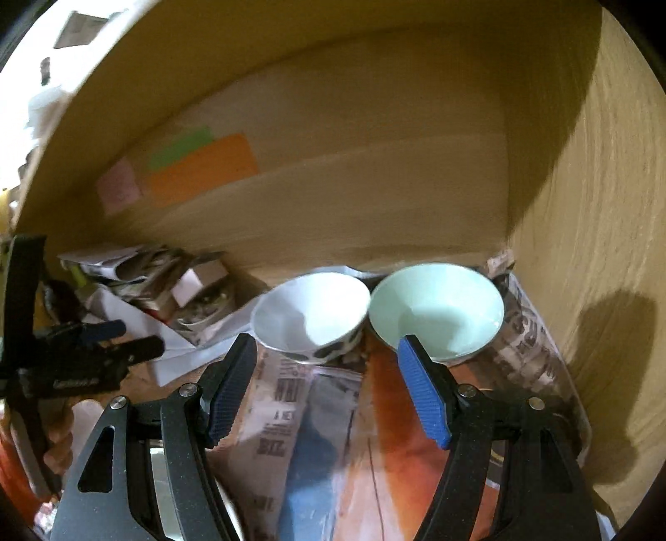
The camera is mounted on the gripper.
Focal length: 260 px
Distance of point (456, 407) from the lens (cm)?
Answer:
About 6.5 cm from the camera.
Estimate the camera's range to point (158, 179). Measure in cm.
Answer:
Looks like 32.9 cm.
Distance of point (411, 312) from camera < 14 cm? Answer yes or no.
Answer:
No
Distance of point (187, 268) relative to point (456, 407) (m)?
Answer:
0.383 m
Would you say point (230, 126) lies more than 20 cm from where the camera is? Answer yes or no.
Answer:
Yes
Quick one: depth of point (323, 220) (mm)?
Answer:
I'd estimate 334 mm.
